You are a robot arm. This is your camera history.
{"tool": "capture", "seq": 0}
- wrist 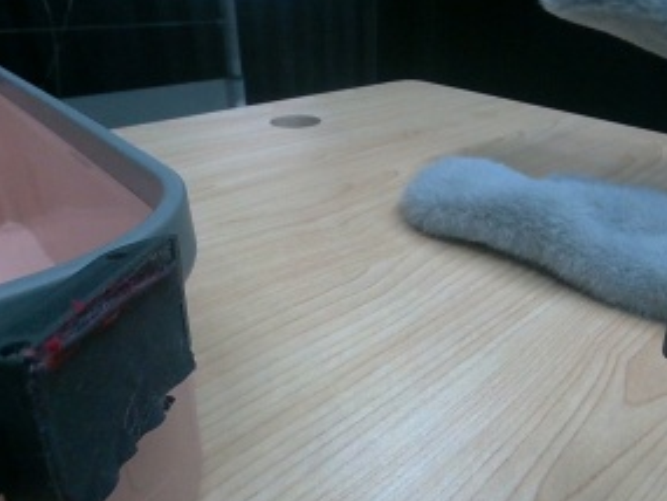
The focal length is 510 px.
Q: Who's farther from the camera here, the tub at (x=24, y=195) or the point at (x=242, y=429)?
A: the tub at (x=24, y=195)
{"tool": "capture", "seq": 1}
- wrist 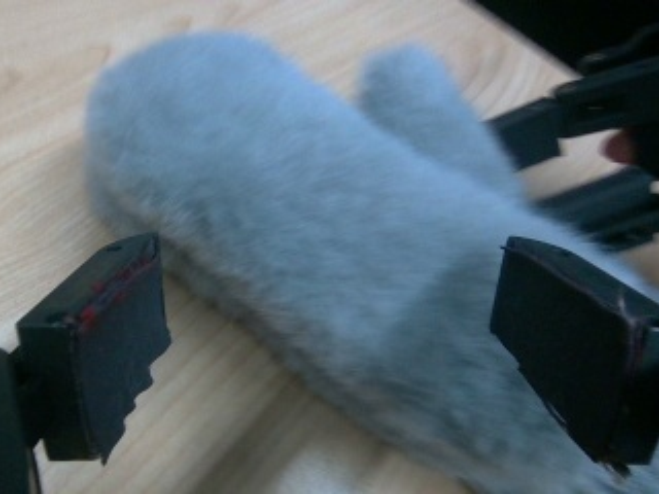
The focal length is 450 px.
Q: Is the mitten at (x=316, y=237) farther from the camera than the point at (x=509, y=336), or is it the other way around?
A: the mitten at (x=316, y=237)
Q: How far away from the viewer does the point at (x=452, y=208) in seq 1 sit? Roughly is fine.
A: 12 centimetres
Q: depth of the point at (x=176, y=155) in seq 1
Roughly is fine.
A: 12 centimetres
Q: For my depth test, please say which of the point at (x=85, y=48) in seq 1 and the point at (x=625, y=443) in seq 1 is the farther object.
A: the point at (x=85, y=48) in seq 1
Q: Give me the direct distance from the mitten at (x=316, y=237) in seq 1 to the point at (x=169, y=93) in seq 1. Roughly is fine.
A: 6 centimetres
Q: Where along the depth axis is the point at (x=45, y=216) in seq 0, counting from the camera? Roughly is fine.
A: 25 centimetres
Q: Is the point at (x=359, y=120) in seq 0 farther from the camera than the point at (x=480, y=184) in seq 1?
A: yes
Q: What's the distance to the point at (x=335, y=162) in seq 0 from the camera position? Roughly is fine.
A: 40 centimetres
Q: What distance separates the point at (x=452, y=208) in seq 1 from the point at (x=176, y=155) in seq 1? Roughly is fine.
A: 7 centimetres
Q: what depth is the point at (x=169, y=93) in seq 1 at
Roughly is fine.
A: 12 centimetres
